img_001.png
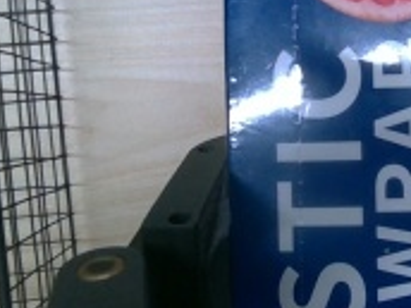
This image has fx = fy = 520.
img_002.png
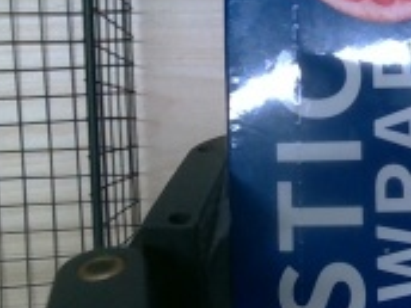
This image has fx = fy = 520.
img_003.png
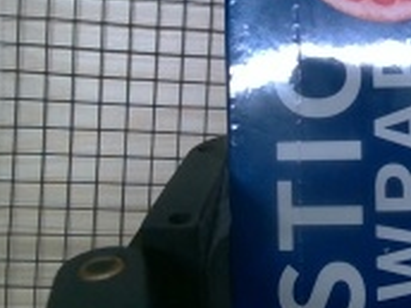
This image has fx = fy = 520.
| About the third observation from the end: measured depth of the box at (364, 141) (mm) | 80 |
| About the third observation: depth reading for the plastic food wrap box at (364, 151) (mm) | 80 |
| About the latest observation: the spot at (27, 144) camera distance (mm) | 272 |
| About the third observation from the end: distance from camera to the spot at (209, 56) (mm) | 245 |
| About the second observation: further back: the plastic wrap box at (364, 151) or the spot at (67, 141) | spot at (67, 141) |
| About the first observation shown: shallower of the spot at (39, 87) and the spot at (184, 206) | spot at (184, 206) |
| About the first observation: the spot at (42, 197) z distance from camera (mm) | 256 |
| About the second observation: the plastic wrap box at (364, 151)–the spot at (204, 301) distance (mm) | 33 |
